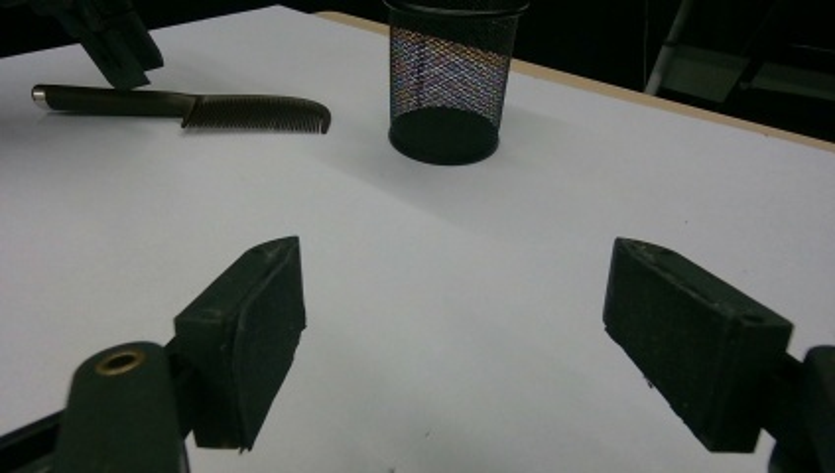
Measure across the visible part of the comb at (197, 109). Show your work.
Physical span ≈ 21.6 cm
Edge pixels: (33, 102), (328, 116)
Span in the image = √((328 − 33)² + (116 − 102)²) = 295 px
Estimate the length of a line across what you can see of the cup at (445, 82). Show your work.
Physical span ≈ 7.4 cm
Edge pixels: (390, 82), (505, 82)
Span in the image = 505 − 390 = 115 px
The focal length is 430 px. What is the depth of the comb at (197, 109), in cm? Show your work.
Depth = focal length × physical span / span in the image = 430 × 21.6 / 295 = 31.5 cm
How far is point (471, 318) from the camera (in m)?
0.197
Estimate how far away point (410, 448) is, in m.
0.151
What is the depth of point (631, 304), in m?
0.089
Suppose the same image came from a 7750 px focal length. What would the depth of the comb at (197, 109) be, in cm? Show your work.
Depth = focal length × physical span / span in the image = 7750 × 21.6 / 295 = 567.5 cm
